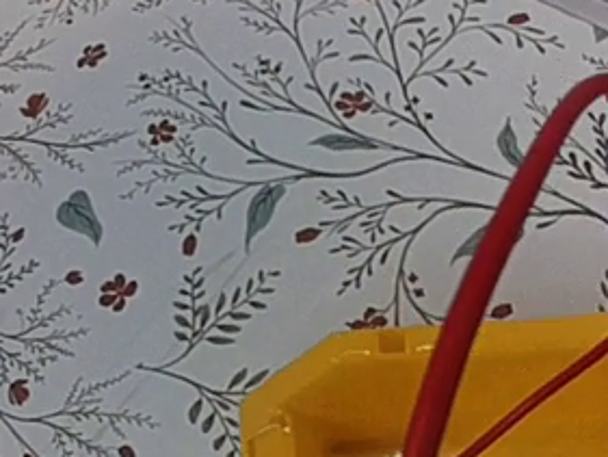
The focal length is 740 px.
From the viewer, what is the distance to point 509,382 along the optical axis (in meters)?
0.199

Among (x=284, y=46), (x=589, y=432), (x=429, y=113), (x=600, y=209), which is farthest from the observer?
(x=284, y=46)

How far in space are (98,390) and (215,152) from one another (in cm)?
11.6

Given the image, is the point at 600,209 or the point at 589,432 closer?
the point at 589,432

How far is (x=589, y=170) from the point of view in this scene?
0.965 ft

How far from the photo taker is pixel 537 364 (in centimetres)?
19.1

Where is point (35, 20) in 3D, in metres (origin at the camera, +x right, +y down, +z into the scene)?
(-0.156, -0.122, 0.400)

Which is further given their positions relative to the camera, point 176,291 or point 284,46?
point 284,46

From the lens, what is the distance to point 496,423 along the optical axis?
8.82 inches

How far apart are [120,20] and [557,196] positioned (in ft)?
0.806

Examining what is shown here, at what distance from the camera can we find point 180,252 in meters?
0.309

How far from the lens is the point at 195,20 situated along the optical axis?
0.373 metres

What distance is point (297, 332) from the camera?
28.3 centimetres

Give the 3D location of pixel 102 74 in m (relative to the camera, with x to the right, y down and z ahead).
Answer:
(-0.104, -0.080, 0.367)

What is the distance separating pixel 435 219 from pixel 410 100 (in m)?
0.062

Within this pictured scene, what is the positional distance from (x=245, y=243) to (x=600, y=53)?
0.187 metres

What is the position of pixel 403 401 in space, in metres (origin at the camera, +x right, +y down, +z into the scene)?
(0.030, 0.052, 0.215)

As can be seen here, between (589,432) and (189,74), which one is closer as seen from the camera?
(589,432)

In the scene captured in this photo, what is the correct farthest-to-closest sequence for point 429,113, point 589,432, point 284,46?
1. point 284,46
2. point 429,113
3. point 589,432

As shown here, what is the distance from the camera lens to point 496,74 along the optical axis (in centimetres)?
32.5

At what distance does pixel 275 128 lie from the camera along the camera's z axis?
13.01 inches

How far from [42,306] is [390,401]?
170 millimetres

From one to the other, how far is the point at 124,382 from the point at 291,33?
0.184 metres
